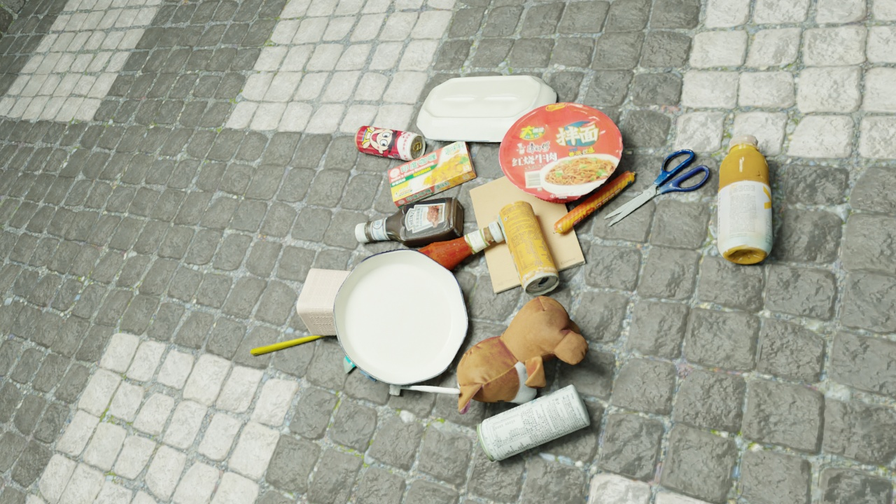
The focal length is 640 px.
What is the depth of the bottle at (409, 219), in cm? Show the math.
Edges: (356, 239), (463, 213)
True size parallel to the image plane ≈ 19.3 cm
Apparent size = √((463 - 356)² + (239 - 213)²) = 110 px
Depth = focal length × true size / apparent size = 640 × 19.3 / 110 = 112.3 cm
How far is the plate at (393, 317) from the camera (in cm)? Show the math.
Edges: (400, 249), (400, 385)
True size parallel to the image plane ≈ 20.9 cm
Apparent size = 385 - 249 = 136 px
Depth = focal length × true size / apparent size = 640 × 20.9 / 136 = 98.4 cm
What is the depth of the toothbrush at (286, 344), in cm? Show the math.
Edges: (250, 353), (322, 336)
True size parallel to the image plane ≈ 12.9 cm
Apparent size = √((322 - 250)² + (353 - 336)²) = 74 px
Depth = focal length × true size / apparent size = 640 × 12.9 / 74 = 111.6 cm
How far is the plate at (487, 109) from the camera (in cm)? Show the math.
Edges: (423, 102), (556, 101)
True size parallel to the image plane ≈ 24.2 cm
Apparent size = √((556 - 423)² + (102 - 101)²) = 133 px
Depth = focal length × true size / apparent size = 640 × 24.2 / 133 = 116.5 cm
